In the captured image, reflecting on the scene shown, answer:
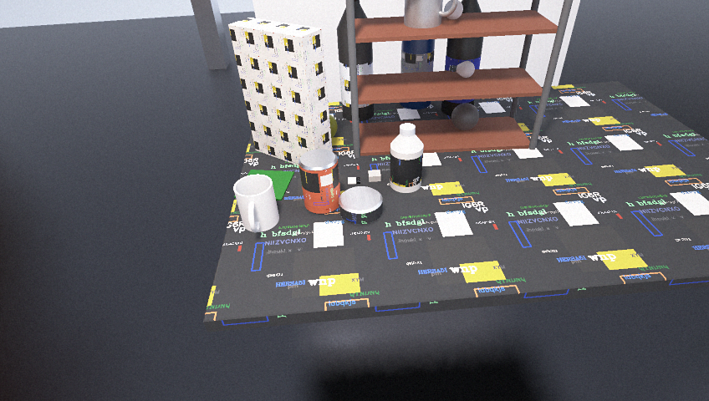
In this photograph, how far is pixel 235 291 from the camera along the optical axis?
67.5 centimetres

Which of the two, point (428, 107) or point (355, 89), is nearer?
point (355, 89)

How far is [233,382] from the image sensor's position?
127.5 centimetres

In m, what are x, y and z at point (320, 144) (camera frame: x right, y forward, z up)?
(-0.075, 0.919, 0.123)

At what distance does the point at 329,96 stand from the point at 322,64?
2.489ft

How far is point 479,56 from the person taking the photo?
3.424 feet

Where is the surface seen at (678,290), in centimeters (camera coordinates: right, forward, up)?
(114.7, 147.5, -31.8)

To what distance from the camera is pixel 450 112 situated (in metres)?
1.128

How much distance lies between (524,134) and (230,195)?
4.787ft

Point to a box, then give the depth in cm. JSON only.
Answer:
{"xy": [283, 86], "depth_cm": 85.6}

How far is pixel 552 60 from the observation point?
852 mm

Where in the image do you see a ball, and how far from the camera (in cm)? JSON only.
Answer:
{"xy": [465, 116], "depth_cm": 100.5}

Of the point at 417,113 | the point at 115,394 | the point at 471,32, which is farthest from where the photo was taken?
the point at 115,394

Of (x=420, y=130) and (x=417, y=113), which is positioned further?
(x=417, y=113)

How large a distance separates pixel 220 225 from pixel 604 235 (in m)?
1.538

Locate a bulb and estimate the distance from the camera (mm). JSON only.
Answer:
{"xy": [463, 68], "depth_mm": 959}

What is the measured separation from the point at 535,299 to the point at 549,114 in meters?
0.645

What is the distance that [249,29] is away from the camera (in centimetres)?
82.6

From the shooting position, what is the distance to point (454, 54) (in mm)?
1037

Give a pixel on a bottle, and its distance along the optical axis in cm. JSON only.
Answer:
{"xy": [406, 160], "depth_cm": 81.9}

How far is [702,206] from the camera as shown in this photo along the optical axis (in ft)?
2.593
